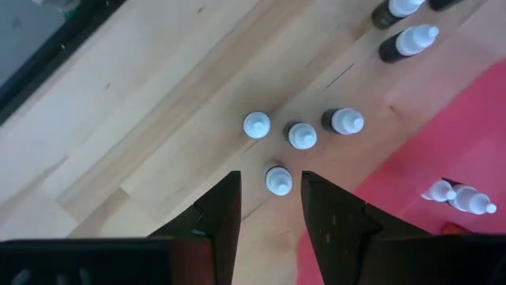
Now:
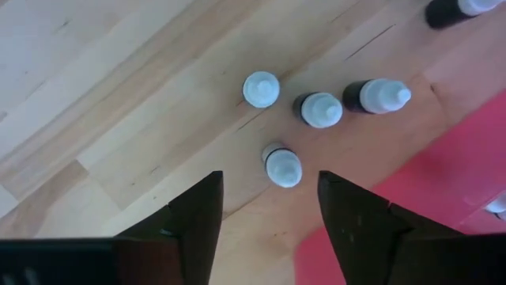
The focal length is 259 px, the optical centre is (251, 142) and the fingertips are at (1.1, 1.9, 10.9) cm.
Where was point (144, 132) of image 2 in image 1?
[171, 161]
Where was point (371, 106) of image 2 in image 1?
[340, 129]
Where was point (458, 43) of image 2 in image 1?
[408, 71]
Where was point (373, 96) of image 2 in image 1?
[340, 122]
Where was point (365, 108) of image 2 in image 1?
[337, 131]
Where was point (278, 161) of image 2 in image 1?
[274, 176]
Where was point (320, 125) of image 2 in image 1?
[302, 147]
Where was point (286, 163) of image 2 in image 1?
[280, 177]
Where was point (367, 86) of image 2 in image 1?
[335, 115]
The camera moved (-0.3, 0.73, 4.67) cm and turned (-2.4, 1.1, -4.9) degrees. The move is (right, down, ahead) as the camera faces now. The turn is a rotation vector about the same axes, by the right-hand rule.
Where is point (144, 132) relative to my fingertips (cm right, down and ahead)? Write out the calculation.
Match in image 1: (171, 161)
Lens distortion: small
Corrected for the turn = (171, 161) rotated by (2.4, -1.1, 4.9) degrees = (165, 143)
Shift in x = 165 − 144 = 21 px
Pixels from centre = 165 − 251 = -86 px
Depth = (focal length × move right − pixels from centre × move ahead) ÷ shift = (259 × (-0.3) − (-86) × 4.67) ÷ 21 = (-77.7 − (-401.62)) ÷ 21 = 323.92 ÷ 21 = 15.4 cm
Right of the camera = (x − centre x) × depth ÷ focal length = (144 − 251) × 15.4 ÷ 259 = -6.4 cm
Down from the camera = (y − centre y) × depth ÷ focal length = (132 − 142) × 15.4 ÷ 259 = -0.6 cm
From the fingertips = (right, down, depth) − fingertips = (-6.4, -0.6, 15.4) − (1.1, 1.9, 10.9) = (-7.5, -2.5, 4.5) cm
Between the fingers? no
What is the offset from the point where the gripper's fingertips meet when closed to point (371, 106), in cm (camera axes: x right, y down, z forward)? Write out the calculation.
Match in image 1: (340, 129)
Lens distortion: small
Corrected for the turn = (340, 129) rotated by (2.4, -1.1, 4.9) degrees = (336, 126)
Shift in x = 336 − 371 = -35 px
Pixels from centre = 336 − 251 = 85 px
Depth = (focal length × move right − pixels from centre × move ahead) ÷ shift = (259 × (-0.3) − 85 × 4.67) ÷ (-35) = (-77.7 − 396.95) ÷ (-35) = -474.65 ÷ (-35) = 13.6 cm
Right of the camera = (x − centre x) × depth ÷ focal length = (371 − 251) × 13.6 ÷ 259 = 6.3 cm
Down from the camera = (y − centre y) × depth ÷ focal length = (106 − 142) × 13.6 ÷ 259 = -1.9 cm
From the fingertips = (right, down, depth) − fingertips = (6.3, -1.9, 13.6) − (1.1, 1.9, 10.9) = (5.2, -3.8, 2.7) cm
Between the fingers? no
